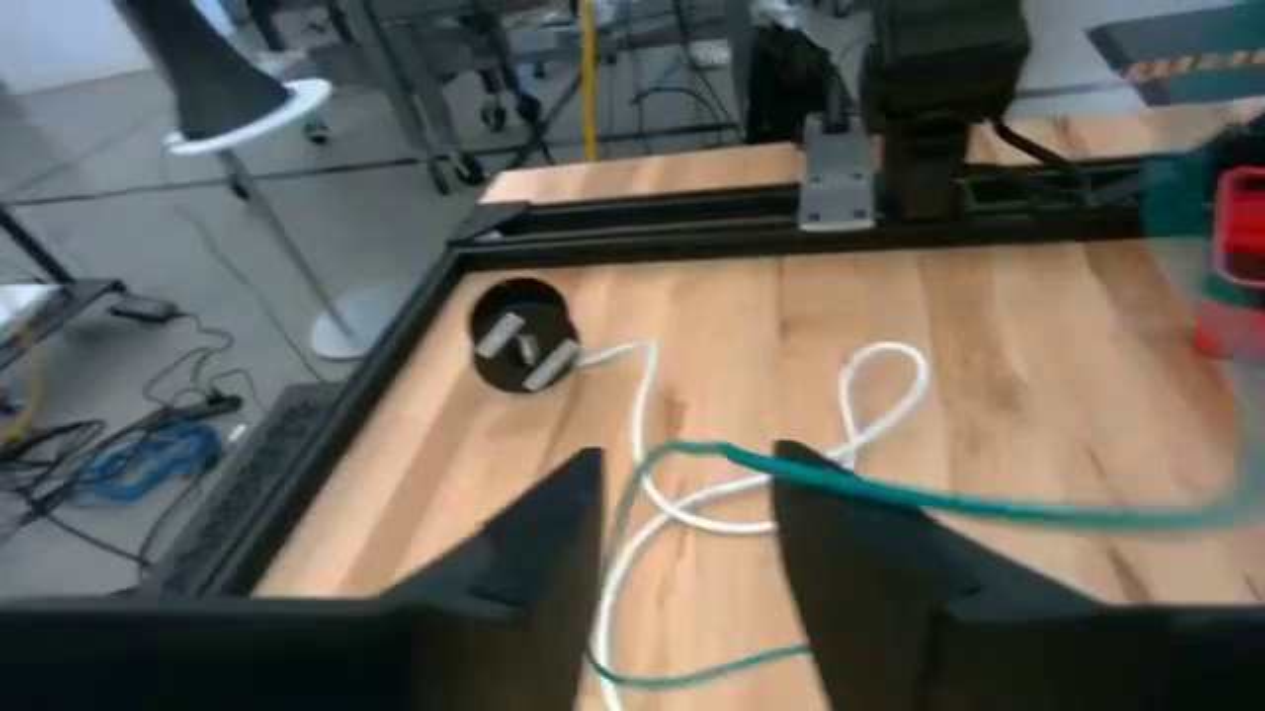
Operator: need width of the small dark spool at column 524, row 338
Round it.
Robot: approximately 7 cm
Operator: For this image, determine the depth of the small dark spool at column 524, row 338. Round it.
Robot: approximately 39 cm
